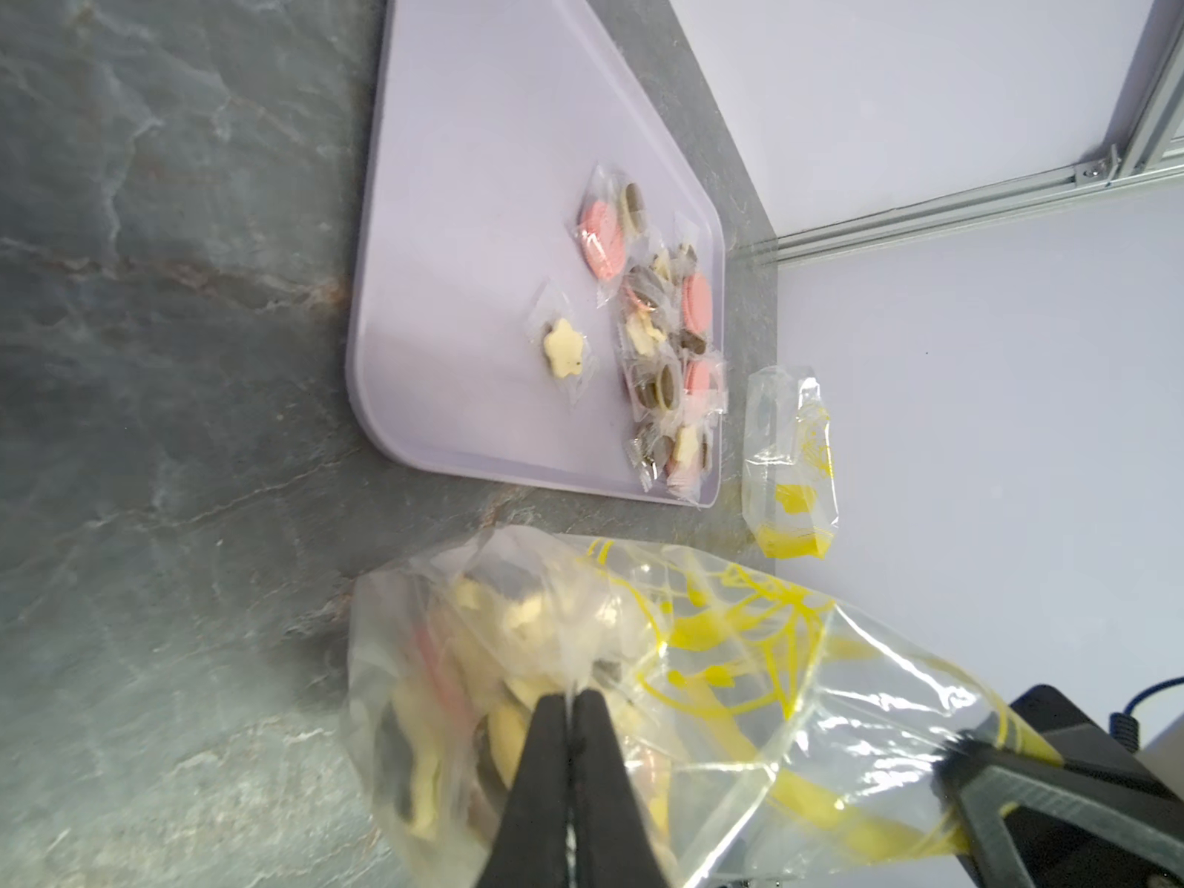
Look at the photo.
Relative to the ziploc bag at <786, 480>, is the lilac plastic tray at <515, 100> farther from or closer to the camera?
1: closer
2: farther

1

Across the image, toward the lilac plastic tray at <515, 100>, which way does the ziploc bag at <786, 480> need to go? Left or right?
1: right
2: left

2

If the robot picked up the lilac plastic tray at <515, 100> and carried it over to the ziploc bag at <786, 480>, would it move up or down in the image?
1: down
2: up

1

